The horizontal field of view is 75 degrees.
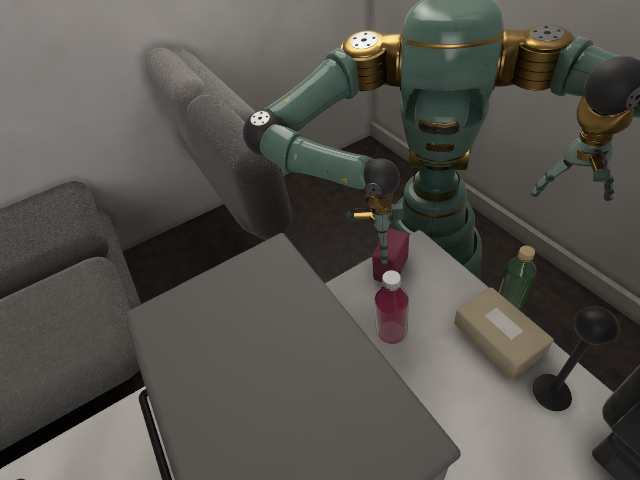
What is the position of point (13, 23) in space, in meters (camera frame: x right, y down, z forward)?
(-1.033, -0.730, 1.402)

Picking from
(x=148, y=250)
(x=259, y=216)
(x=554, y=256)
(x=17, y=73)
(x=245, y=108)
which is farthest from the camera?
(x=148, y=250)

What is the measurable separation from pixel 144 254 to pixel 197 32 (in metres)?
1.08

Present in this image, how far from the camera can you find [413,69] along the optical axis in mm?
799

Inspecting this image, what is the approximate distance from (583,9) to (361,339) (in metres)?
1.28

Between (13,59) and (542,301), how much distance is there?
2.15m

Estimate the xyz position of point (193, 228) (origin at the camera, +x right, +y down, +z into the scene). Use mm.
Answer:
(-667, -61, 2192)

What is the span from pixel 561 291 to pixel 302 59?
5.115 ft

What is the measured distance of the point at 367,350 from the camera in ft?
1.71

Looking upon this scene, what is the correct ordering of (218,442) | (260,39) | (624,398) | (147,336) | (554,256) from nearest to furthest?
(624,398) < (218,442) < (147,336) < (554,256) < (260,39)

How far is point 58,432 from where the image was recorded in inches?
59.97

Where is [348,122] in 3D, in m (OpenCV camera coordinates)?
(0.166, -0.685, 2.424)

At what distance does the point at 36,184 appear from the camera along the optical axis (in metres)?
1.74

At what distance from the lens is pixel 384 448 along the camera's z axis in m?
0.44

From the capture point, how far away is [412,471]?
1.388 ft

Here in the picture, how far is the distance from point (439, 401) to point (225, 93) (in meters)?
1.14

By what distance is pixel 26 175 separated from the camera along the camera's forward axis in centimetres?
169.5

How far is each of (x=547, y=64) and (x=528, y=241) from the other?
3.996 feet

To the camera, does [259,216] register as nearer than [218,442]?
No

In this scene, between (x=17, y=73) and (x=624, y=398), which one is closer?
(x=624, y=398)

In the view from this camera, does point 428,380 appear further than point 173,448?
Yes

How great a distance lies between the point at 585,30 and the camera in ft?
4.08

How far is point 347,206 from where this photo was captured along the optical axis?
215.9cm
